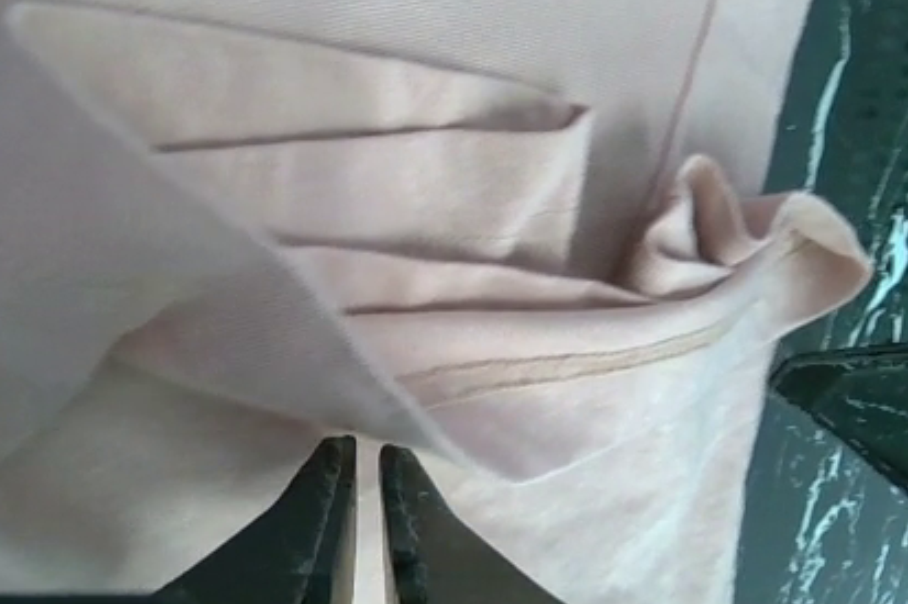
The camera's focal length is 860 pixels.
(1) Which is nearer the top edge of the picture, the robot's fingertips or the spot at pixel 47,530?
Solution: the robot's fingertips
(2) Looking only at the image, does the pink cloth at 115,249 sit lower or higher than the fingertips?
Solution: higher
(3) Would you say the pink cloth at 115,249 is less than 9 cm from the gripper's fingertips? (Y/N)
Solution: Y
